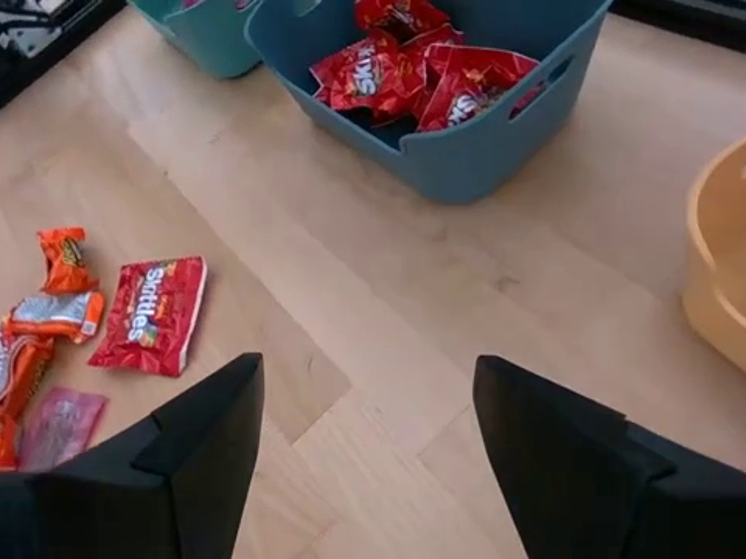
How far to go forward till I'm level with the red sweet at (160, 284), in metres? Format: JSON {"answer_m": 0.231}
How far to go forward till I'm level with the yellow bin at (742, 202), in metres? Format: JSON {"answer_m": 0.117}
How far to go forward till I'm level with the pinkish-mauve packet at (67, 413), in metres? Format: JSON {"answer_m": 0.186}
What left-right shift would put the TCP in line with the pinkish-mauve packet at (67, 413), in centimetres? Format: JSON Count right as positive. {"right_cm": -18.3}
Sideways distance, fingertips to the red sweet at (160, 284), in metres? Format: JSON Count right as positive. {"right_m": -0.125}
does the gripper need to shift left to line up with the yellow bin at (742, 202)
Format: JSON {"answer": false}
